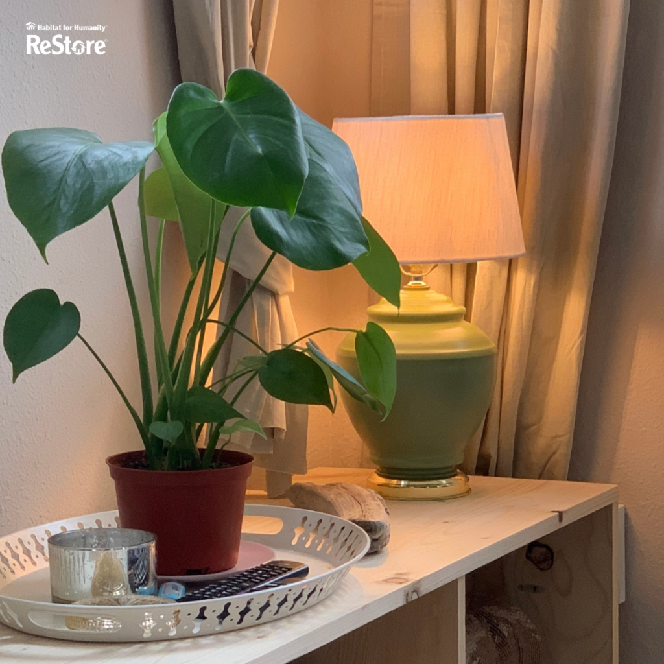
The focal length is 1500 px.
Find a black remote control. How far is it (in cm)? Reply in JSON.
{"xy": [249, 580], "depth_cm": 145.1}
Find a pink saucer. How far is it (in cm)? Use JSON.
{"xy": [243, 563], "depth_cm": 155.4}
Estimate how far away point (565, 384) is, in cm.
218.5
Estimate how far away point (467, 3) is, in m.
2.215
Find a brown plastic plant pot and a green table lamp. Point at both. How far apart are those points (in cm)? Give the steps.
Brown plastic plant pot: pixel (185, 511), depth ≈ 148.5 cm
Green table lamp: pixel (428, 329), depth ≈ 199.9 cm
Offset across the image ≈ 32.8 cm
Depth offset = 199.9 - 148.5 = 51.4 cm
Total distance = sqrt(offset across the image^2 + depth offset^2) = sqrt(32.8^2 + 51.4^2) = 61.0 cm
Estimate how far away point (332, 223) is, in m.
1.325
